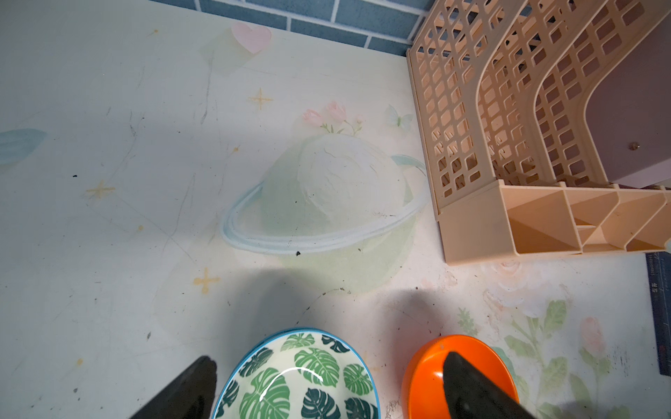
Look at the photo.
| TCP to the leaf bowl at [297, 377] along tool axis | 67 mm |
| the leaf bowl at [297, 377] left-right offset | 29 mm to the left |
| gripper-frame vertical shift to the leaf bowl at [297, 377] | 124 mm down |
